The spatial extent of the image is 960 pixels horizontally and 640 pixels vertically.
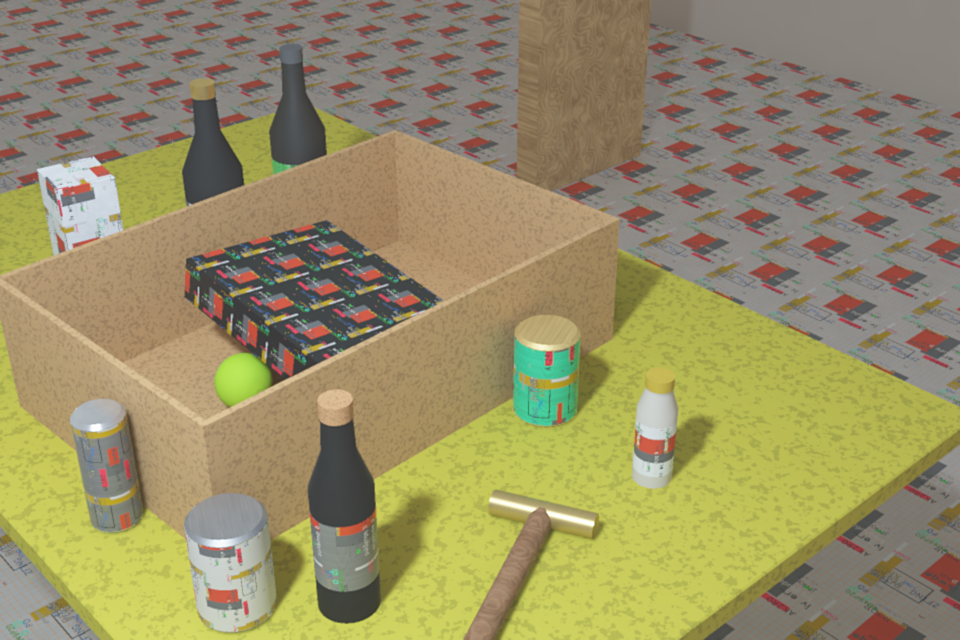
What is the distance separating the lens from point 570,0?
3348 mm

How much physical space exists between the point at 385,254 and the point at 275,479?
61.0cm

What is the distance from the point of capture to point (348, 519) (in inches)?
43.77

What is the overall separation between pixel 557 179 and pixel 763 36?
141.5 cm

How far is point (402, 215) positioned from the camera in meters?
1.808

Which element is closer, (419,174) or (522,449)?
(522,449)

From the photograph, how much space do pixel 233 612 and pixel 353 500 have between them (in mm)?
161

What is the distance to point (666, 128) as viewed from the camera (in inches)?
157.58

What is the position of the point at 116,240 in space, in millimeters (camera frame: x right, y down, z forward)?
(-426, -93, 1483)

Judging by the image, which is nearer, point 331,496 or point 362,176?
point 331,496

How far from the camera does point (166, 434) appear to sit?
1.214 meters

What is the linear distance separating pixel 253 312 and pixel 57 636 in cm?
99.1

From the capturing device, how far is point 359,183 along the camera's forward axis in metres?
1.737

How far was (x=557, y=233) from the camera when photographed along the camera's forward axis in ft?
5.231

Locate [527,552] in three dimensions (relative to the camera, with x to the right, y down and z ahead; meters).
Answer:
(0.046, 0.225, 1.224)

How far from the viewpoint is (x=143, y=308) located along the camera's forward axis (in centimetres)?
154.8

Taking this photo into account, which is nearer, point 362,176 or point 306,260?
point 306,260
